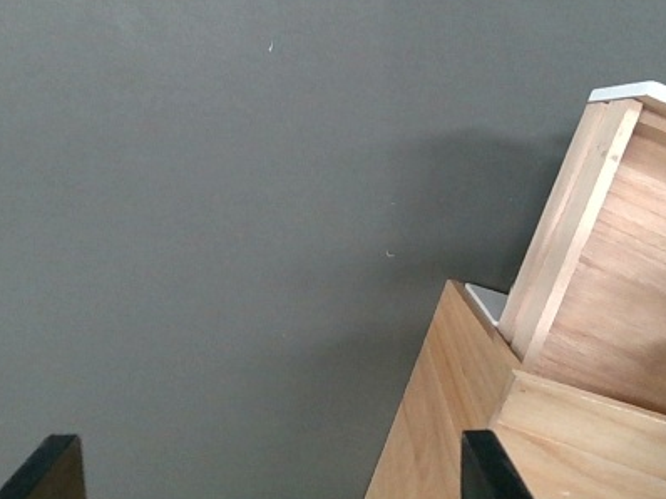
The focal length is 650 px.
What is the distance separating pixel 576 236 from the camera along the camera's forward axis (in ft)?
1.327

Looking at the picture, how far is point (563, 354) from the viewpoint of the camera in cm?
47.1

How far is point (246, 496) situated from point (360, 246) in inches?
10.75

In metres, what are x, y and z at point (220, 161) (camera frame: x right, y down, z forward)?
(-0.098, -0.077, 0.560)

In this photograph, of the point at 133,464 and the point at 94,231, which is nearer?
the point at 94,231

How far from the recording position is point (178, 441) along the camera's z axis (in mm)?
623

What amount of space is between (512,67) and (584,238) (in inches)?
8.03

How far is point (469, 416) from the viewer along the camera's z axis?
0.430m

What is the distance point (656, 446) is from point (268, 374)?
1.093ft

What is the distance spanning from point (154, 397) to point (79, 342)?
0.087 m

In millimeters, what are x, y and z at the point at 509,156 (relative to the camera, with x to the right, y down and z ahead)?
(153, -81, 563)

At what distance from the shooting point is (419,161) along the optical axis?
1.847 ft

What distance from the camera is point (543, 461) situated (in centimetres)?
39.1

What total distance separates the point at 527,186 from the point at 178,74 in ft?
1.040

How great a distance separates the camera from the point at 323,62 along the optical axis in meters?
0.543

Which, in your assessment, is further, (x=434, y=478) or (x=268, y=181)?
(x=268, y=181)

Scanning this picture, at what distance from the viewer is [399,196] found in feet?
1.871

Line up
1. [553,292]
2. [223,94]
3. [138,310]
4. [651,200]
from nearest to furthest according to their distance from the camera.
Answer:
[553,292], [651,200], [223,94], [138,310]

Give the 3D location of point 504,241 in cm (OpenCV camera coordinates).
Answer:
(15.2, -0.7, 58.1)

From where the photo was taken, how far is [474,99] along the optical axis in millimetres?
552

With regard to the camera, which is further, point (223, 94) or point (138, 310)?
point (138, 310)

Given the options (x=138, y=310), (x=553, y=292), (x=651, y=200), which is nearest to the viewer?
(x=553, y=292)

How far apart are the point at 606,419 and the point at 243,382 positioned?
33.2cm
